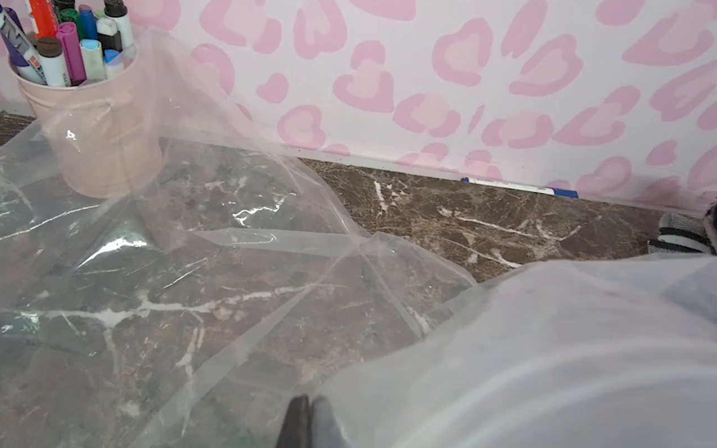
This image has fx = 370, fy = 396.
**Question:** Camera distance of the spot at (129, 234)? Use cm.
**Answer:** approximately 31.5 cm

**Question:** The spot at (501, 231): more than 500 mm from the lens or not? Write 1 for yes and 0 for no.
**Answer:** 0

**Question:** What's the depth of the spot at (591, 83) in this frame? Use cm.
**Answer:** approximately 41.5 cm

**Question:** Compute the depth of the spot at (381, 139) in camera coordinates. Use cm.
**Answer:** approximately 45.4 cm

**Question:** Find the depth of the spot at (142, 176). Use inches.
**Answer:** approximately 13.3 in

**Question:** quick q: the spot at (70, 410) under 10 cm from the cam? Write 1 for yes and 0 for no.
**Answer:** 0

